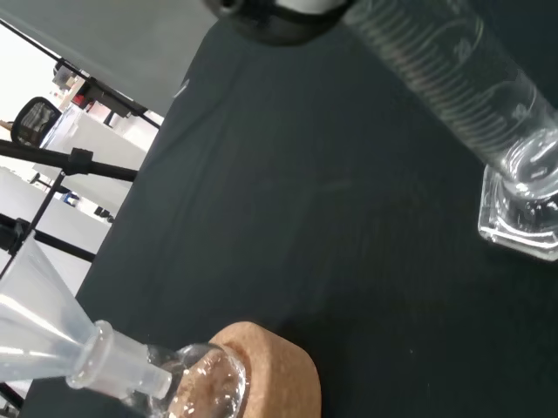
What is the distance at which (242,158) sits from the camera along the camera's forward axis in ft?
1.520

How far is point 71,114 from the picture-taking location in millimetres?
2757

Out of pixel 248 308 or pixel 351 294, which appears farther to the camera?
pixel 248 308

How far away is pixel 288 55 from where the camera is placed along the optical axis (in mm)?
519

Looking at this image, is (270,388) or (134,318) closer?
(270,388)

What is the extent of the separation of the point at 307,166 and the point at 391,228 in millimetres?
116

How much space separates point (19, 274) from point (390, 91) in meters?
0.227

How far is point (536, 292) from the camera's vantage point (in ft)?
0.576

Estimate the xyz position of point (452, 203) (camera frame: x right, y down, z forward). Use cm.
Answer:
(7.3, -0.3, 22.8)

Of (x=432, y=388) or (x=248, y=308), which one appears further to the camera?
(x=248, y=308)

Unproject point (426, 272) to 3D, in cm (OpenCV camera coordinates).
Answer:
(6.0, 2.6, 21.9)

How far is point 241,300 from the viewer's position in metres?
0.331

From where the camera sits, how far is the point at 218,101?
25.12 inches

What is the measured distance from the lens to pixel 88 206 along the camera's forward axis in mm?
4843

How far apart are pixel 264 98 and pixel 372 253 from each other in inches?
11.33

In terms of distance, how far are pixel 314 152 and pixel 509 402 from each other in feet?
0.732

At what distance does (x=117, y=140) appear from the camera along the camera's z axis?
2.814m
